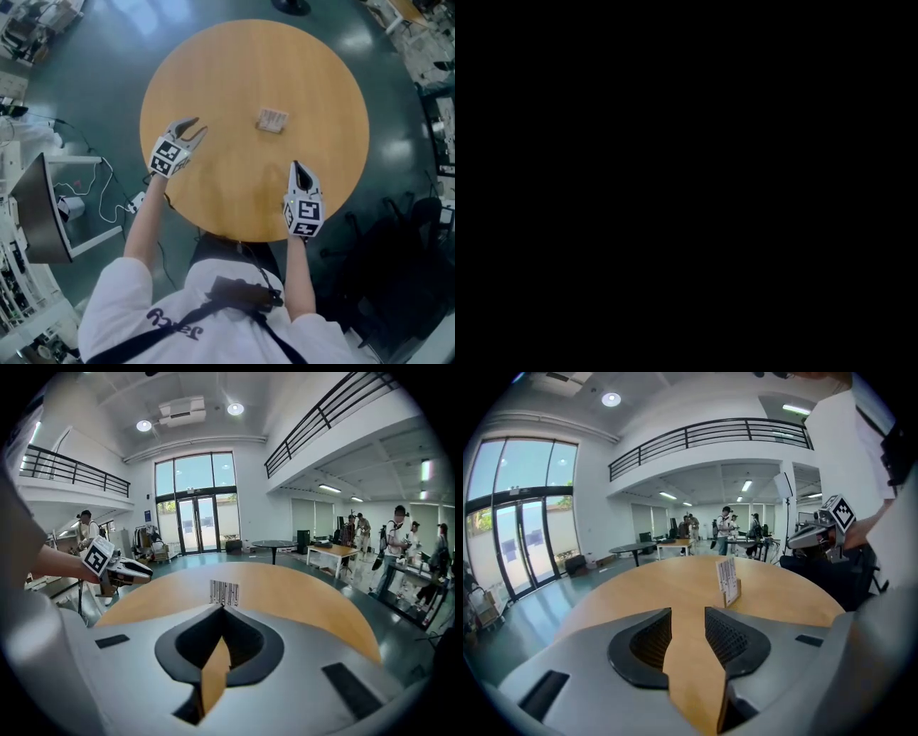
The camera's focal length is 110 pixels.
Q: Tell me the distance from the viewpoint to the spot at pixel x=196, y=478. A rough figure will do.
A: Maybe 3538 mm.
Q: Which lies at the greater depth: the spot at pixel x=281, y=579 or the spot at pixel x=131, y=613?
A: That's the spot at pixel x=281, y=579.
Q: how much farther is the spot at pixel x=267, y=522 compared to the spot at pixel x=195, y=598
A rough figure will do.
A: 3456 mm more distance.
Q: Depth estimate for the spot at pixel x=279, y=613, please. A rough figure will do.
A: Around 274 mm.
Q: Could you estimate how far the spot at pixel x=199, y=457 is from the camera? A rough figure will do.
A: The spot at pixel x=199, y=457 sits about 3315 mm away.
Q: How far would I have to move to get from the spot at pixel x=279, y=613 to the spot at pixel x=199, y=457 in a straight line? A rough figure will do.
A: They're about 5170 mm apart.
